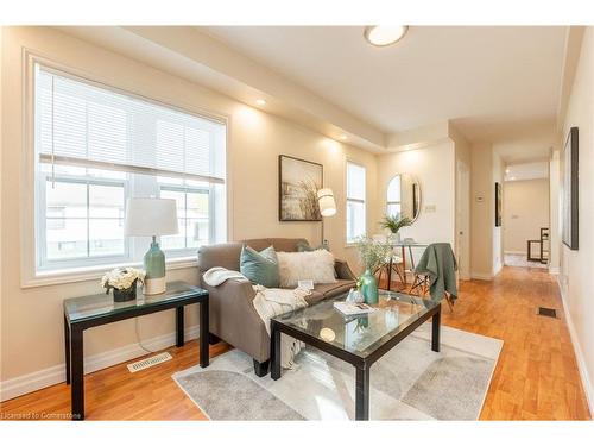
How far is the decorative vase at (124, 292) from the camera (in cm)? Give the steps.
Edge pixels: (112, 291), (136, 291)
Actual span ≈ 16.0 cm
Span in pixels = 136 - 112 = 24 px
Focal length ≈ 270 px
Distance = focal length * actual span / span in pixels = 270 * 16.0 / 24 = 180.0 cm
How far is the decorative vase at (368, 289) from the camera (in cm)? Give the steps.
Edge pixels: (366, 269), (371, 305)
Actual span ≈ 28.4 cm
Span in pixels = sqrt((371 - 366)^2 + (305 - 269)^2) = 36 px
Distance = focal length * actual span / span in pixels = 270 * 28.4 / 36 = 213.0 cm
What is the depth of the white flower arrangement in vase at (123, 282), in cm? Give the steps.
Edge pixels: (101, 282), (142, 282)
Actual span ≈ 26.8 cm
Span in pixels = 142 - 101 = 41 px
Distance = focal length * actual span / span in pixels = 270 * 26.8 / 41 = 176.5 cm
